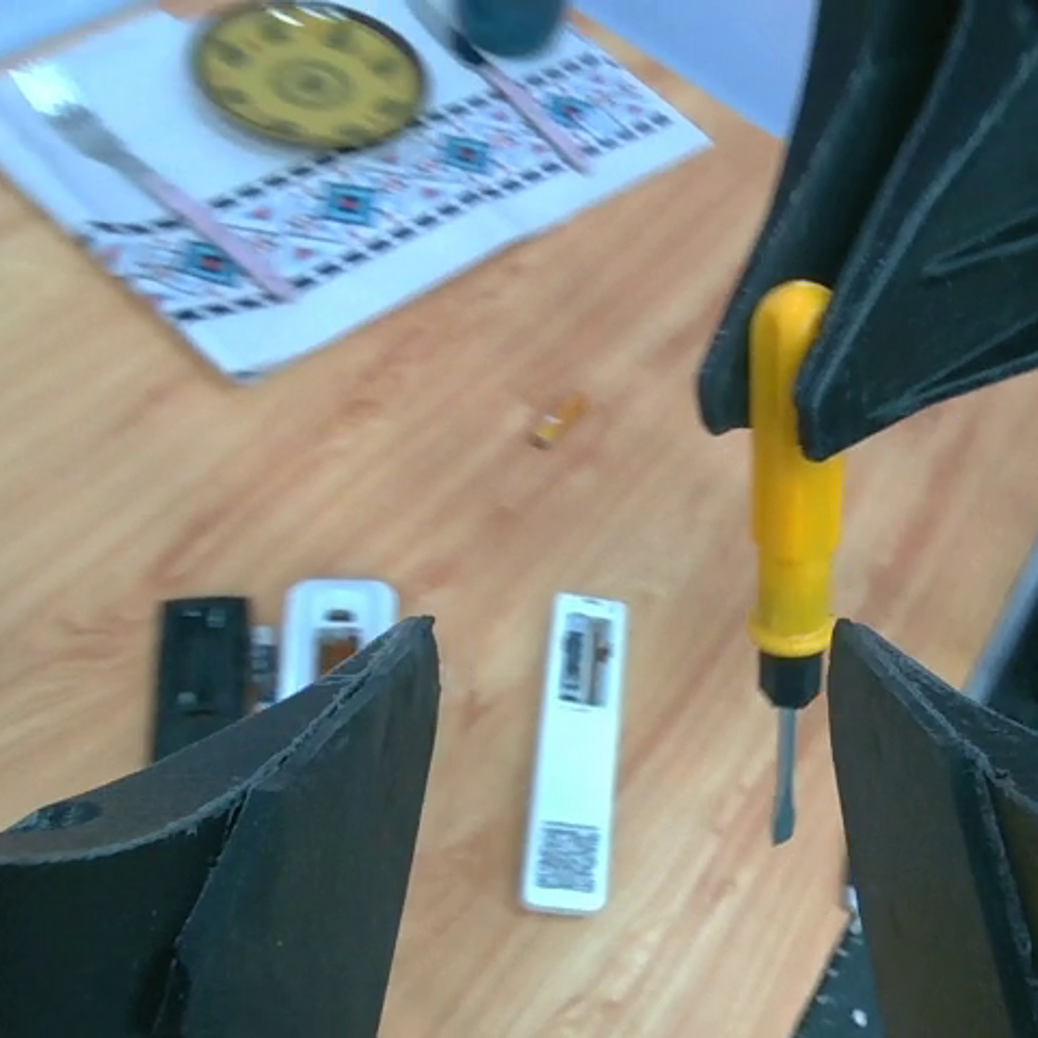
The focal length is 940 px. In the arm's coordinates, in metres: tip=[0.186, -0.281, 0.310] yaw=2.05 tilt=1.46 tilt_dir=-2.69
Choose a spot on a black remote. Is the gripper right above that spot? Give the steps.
Black remote: pixel (202, 675)
Where the gripper would land: (492, 937)
Gap right in the picture ~ -0.140 m
Gap up in the picture ~ 0.101 m
Picture right, in the arm's axes = (cos(yaw), sin(yaw)) = (cos(2.05), sin(2.05)) = (-0.461, 0.887)
Picture up, in the arm's axes = (-sin(yaw), cos(yaw)) = (-0.887, -0.461)
Move = gap right * picture right + gap up * picture up = -0.140 * (-0.461, 0.887) + 0.101 * (-0.887, -0.461) = (-0.025, -0.171) m
New position = tip + move = (0.186, -0.281) + (-0.025, -0.171) = (0.161, -0.452) m
Distance to move = sqrt((-0.025)**2 + (-0.171)**2) = 0.173 m
Lined up (within 0.02 m)? 0.173 >= 0.02, so no
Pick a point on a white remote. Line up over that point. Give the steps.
White remote: pixel (578, 747)
Where the gripper would land: (492, 937)
Gap right in the picture ~ 0.032 m
Gap up in the picture ~ 0.080 m
Picture right, in the arm's axes = (cos(yaw), sin(yaw)) = (cos(2.05), sin(2.05)) = (-0.461, 0.887)
Picture up, in the arm's axes = (-sin(yaw), cos(yaw)) = (-0.887, -0.461)
Move = gap right * picture right + gap up * picture up = 0.032 * (-0.461, 0.887) + 0.080 * (-0.887, -0.461) = (-0.086, -0.008) m
New position = tip + move = (0.186, -0.281) + (-0.086, -0.008) = (0.100, -0.289) m
Distance to move = sqrt((-0.086)**2 + (-0.008)**2) = 0.086 m
Lined up already (within 0.02 m)? 0.086 >= 0.02, so no
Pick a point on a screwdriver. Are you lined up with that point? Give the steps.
Screwdriver: pixel (796, 541)
Where the gripper would land: (492, 937)
Gap right in the picture ~ 0.034 m
Gap up in the picture ~ 0.029 m
Picture right, in the arm's axes = (cos(yaw), sin(yaw)) = (cos(2.05), sin(2.05)) = (-0.461, 0.887)
Picture up, in the arm's axes = (-sin(yaw), cos(yaw)) = (-0.887, -0.461)
Move = gap right * picture right + gap up * picture up = 0.034 * (-0.461, 0.887) + 0.029 * (-0.887, -0.461) = (-0.041, 0.017) m
New position = tip + move = (0.186, -0.281) + (-0.041, 0.017) = (0.145, -0.264) m
Distance to move = sqrt((-0.041)**2 + 0.017**2) = 0.044 m
Lined up (within 0.02 m)? 0.044 >= 0.02, so no
